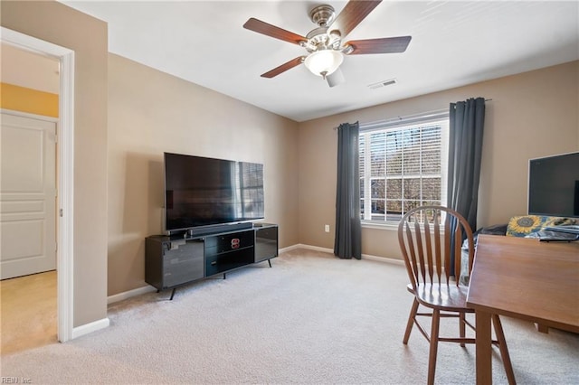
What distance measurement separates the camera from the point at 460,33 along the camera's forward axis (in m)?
2.15

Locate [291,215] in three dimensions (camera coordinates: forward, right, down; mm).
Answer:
(4688, 43, 437)

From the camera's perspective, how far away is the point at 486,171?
305cm

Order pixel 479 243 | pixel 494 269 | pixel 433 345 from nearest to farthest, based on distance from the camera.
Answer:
pixel 494 269, pixel 433 345, pixel 479 243

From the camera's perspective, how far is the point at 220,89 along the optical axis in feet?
11.0

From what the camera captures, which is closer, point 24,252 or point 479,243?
point 479,243

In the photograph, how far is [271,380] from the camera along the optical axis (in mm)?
1426

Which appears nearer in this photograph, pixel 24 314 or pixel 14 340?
pixel 14 340

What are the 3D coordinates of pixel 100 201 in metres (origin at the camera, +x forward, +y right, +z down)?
(1.97, -1.50, 0.07)

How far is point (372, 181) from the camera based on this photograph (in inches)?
161

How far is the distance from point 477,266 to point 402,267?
257 cm

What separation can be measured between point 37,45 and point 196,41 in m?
1.11

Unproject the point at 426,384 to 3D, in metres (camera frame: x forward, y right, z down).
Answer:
(1.38, 0.77, 1.08)

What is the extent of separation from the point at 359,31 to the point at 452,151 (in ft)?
6.67

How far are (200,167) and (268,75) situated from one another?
1284 mm

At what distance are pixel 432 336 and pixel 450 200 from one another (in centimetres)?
232

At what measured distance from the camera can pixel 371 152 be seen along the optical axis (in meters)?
4.09

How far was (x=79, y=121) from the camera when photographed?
1.86 m

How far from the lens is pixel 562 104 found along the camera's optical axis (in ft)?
8.63

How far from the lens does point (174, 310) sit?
89.7 inches

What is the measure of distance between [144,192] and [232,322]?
5.44 feet

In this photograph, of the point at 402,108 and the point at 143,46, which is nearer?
the point at 143,46

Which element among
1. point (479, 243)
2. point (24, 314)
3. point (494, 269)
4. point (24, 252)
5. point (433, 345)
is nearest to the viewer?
point (494, 269)
